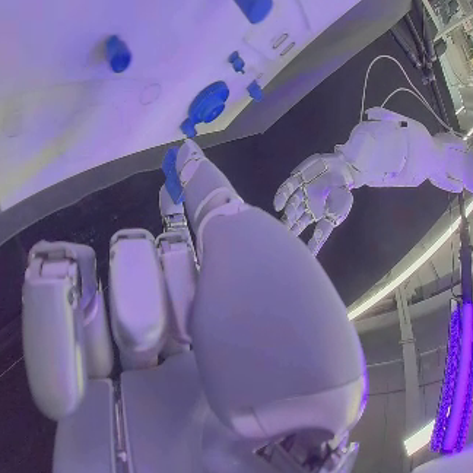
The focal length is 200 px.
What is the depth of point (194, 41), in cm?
12.9
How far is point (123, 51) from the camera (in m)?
0.078
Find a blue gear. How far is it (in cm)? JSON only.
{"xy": [208, 102], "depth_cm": 22.3}
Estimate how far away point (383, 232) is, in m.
0.971
